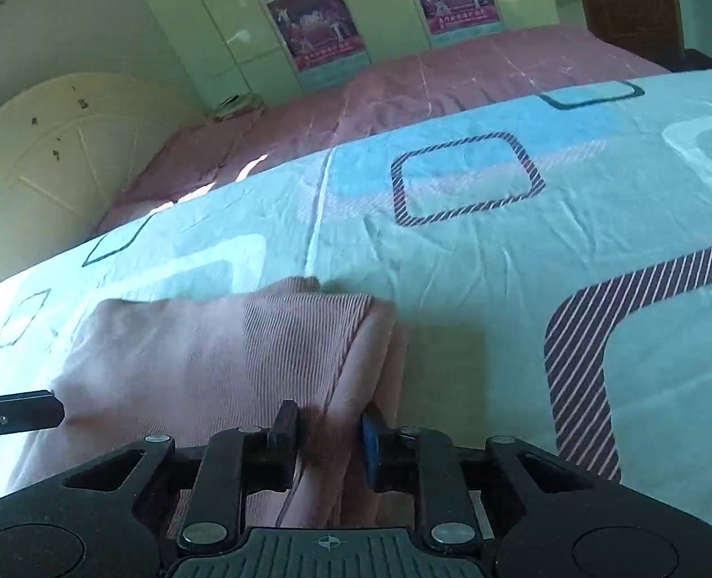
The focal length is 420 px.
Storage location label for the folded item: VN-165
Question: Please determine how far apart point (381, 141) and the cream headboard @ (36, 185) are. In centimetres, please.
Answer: 133.4

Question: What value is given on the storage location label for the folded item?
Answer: VN-165

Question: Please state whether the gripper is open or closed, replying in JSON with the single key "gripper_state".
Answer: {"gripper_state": "open"}

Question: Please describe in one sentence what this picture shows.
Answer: A black gripper is positioned at a folded pink ribbed garment lying on a light blue-green patterned sheet, with a reddish-pink covered surface and a green wall bearing posters in the background.

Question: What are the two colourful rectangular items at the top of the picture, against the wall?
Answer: Posters

